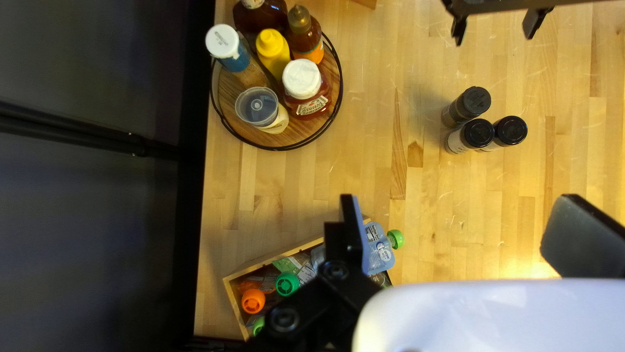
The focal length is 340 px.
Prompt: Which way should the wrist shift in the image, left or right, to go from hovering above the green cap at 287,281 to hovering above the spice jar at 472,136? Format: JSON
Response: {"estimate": "right"}

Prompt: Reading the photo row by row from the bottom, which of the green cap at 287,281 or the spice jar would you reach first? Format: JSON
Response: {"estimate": "the green cap"}

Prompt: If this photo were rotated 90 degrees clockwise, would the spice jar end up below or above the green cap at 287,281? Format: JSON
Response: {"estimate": "below"}

